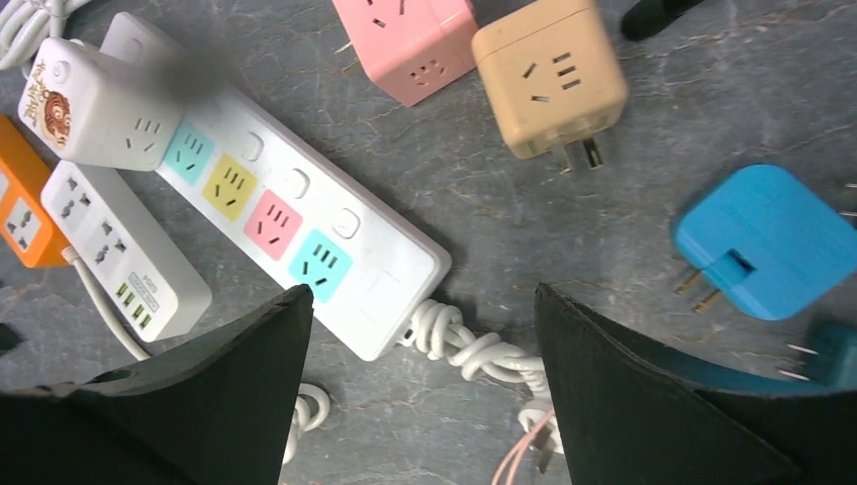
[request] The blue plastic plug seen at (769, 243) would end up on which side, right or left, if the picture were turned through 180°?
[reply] left
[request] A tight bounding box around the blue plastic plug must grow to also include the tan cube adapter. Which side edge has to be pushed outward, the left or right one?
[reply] left
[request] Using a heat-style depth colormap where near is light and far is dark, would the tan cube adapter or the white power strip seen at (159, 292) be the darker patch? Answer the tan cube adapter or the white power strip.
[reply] the white power strip
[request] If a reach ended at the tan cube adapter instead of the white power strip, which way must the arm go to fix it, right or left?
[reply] left
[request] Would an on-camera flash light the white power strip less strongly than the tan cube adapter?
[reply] yes
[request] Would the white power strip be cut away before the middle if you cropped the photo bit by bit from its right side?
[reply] no
